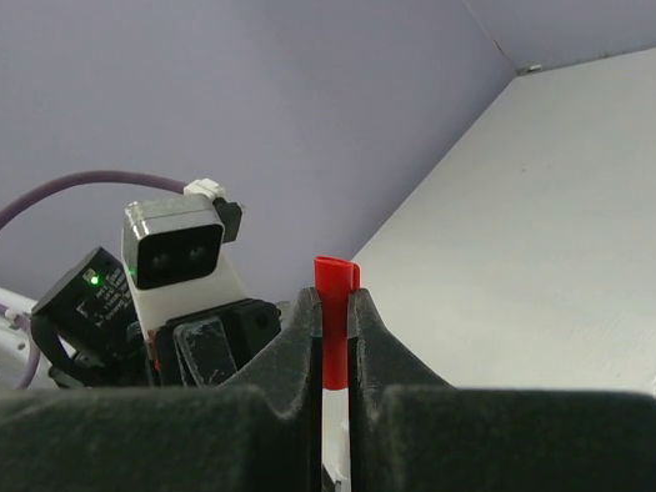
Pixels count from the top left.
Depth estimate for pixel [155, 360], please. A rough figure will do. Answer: Somewhere near 9 inches.
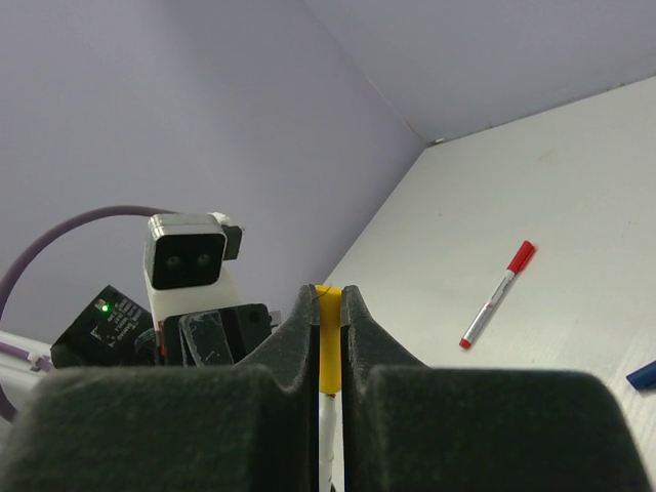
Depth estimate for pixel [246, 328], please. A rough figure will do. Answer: Somewhere near 9 inches.
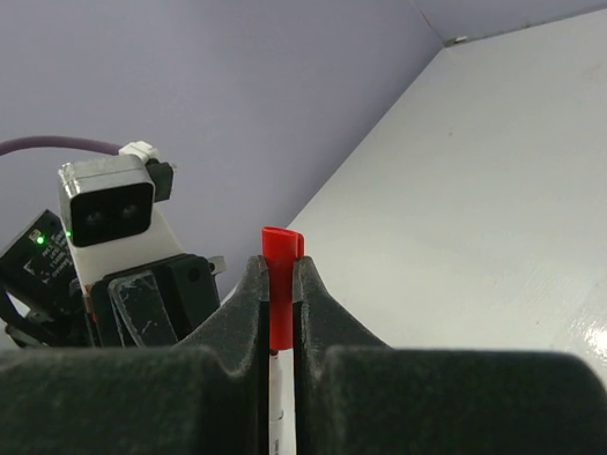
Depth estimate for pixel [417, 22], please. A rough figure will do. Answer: Somewhere near 34 inches.
